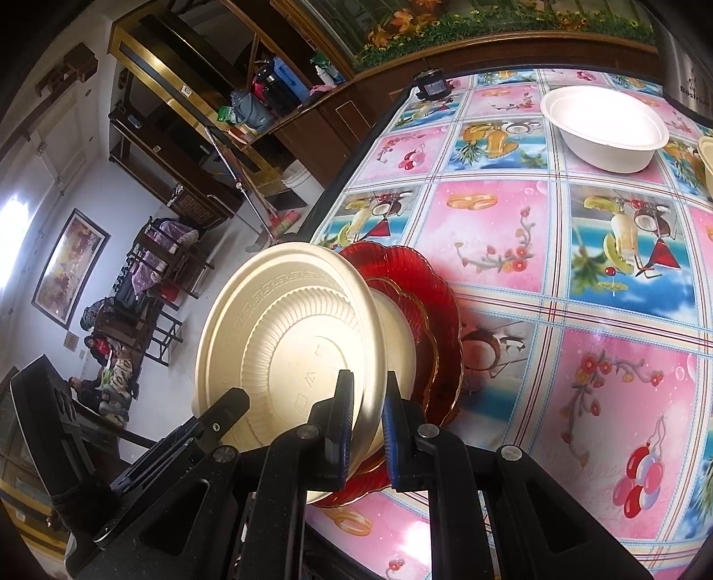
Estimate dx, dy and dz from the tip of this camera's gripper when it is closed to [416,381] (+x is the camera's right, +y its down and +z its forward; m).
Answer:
(0.031, 0.008, 0.030)

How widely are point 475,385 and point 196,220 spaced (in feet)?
14.542

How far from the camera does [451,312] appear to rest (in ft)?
0.521

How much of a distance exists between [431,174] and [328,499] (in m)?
0.334

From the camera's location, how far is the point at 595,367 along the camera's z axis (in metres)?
0.126

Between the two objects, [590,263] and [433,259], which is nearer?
[590,263]

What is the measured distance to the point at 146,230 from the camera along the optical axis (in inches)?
83.38

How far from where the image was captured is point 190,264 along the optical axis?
275.6cm

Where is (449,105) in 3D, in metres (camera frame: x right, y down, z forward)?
(0.150, -0.353, 0.369)

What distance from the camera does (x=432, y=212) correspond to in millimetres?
266

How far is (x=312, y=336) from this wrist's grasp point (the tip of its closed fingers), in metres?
0.063

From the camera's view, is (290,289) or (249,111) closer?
(290,289)

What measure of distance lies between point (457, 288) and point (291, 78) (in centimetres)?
164.2

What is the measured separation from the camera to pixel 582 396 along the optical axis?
0.406 ft

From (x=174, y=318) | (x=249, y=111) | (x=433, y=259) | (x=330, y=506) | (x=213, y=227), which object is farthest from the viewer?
(x=213, y=227)

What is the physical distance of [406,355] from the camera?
0.473ft

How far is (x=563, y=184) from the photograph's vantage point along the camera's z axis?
0.192 metres

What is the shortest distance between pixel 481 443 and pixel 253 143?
7.174ft

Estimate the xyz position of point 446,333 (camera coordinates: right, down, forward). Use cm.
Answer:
(5.0, 1.6, 16.1)

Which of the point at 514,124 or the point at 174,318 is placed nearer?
the point at 514,124

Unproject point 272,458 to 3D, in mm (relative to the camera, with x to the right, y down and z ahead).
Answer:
(-25, 42, 65)

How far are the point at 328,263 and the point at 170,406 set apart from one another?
270.7cm

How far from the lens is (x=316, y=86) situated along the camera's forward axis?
1127mm

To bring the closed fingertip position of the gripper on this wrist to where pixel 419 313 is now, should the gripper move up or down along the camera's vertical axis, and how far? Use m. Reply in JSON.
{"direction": "up", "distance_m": 0.032}

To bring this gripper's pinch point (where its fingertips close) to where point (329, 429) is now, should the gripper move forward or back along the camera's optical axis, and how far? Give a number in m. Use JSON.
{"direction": "back", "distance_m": 0.047}

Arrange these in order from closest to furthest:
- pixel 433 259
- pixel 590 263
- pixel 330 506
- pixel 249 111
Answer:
pixel 330 506 < pixel 590 263 < pixel 433 259 < pixel 249 111

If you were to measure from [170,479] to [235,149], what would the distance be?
2351mm
